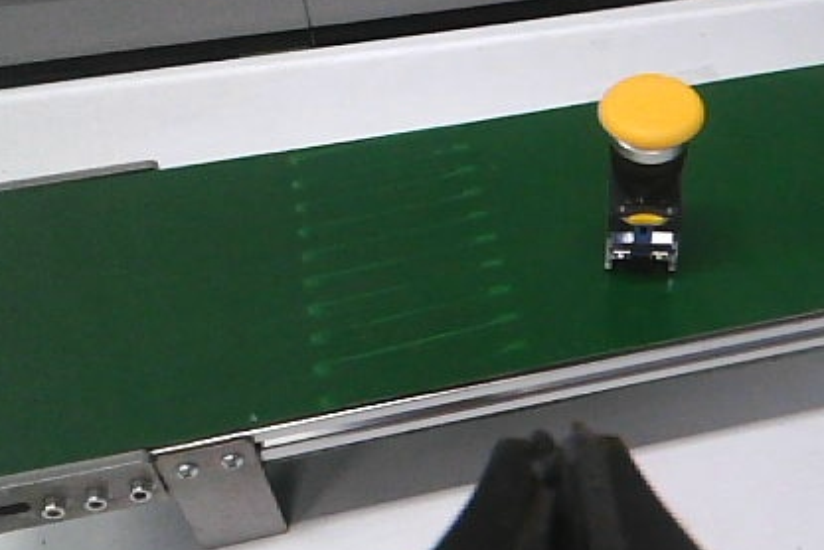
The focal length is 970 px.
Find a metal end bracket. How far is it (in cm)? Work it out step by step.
Location: (222, 489)
Endpoints: (181, 509), (266, 476)
Size in pixels = √((266 − 181)² + (509 − 476)²) = 91 px
True size ≈ 3.4 cm
Depth = focal length × true size ÷ size in pixels = 970 × 3.4 ÷ 91 = 36.2 cm
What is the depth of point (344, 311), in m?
0.381
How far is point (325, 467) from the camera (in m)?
0.413
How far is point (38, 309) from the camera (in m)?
0.380
